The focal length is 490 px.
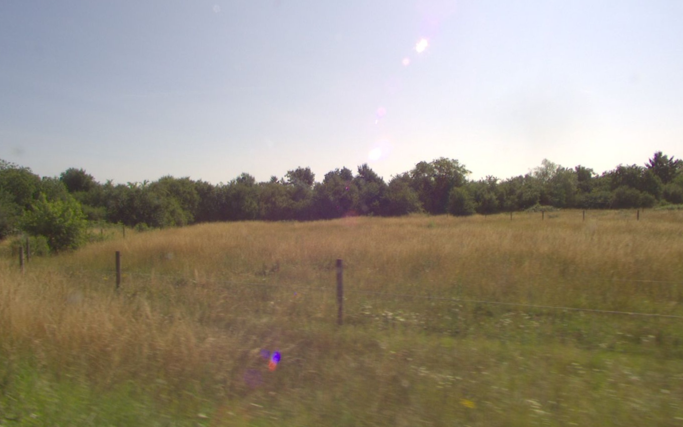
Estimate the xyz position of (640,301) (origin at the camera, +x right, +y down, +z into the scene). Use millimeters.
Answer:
(6710, 1900, 11268)

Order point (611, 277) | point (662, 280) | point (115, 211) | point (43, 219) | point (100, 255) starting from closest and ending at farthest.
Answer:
point (662, 280), point (611, 277), point (100, 255), point (43, 219), point (115, 211)

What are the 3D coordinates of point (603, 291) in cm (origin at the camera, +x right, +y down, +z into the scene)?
(624, 180, 1194)

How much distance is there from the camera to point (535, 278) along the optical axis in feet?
44.7

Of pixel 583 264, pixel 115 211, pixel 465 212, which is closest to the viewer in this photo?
pixel 583 264

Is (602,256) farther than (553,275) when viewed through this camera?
Yes

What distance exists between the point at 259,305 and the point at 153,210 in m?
55.4

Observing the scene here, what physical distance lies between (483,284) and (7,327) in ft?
34.8

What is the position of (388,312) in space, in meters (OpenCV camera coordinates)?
(0.91, 1.83, 9.51)

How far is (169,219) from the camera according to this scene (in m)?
68.6

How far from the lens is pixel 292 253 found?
2168cm

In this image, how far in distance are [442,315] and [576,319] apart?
3.45 meters

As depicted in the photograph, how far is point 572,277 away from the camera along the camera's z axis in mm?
14750

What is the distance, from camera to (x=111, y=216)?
58848 mm

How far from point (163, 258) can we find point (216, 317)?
15633 millimetres

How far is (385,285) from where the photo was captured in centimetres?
1491

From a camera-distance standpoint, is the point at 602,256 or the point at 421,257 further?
the point at 421,257

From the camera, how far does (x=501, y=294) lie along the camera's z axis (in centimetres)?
1150

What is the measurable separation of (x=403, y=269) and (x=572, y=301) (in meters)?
6.12

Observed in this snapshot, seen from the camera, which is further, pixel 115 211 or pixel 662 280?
pixel 115 211

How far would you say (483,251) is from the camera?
17.0 m

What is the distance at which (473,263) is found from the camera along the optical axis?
55.3ft

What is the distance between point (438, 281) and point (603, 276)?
168 inches
